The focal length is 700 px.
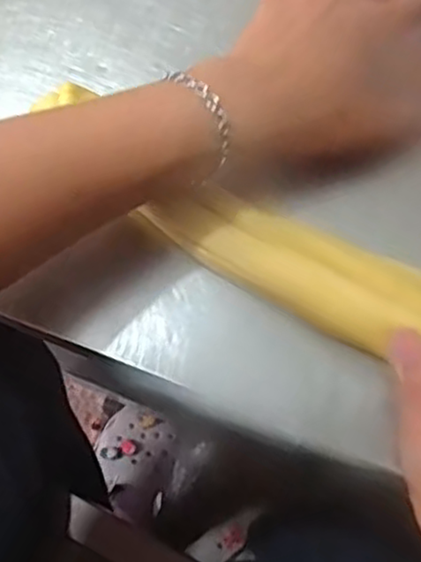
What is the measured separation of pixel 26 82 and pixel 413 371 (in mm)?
290

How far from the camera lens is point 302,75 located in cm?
37.8

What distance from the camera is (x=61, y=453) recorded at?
2.242 ft

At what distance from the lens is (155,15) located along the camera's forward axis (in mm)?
457

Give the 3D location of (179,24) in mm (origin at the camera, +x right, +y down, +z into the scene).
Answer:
(-21, -173, 454)

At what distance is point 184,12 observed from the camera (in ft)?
1.506

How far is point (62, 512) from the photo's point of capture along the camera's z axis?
0.646 meters

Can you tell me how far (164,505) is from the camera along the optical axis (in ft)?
3.361

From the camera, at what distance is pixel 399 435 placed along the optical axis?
0.346 metres

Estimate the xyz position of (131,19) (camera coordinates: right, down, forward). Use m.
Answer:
(-0.054, -0.177, 0.456)

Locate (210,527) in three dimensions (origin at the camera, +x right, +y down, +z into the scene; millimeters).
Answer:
(-3, 337, 1030)

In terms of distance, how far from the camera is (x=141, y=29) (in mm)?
452

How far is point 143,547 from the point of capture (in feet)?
2.169
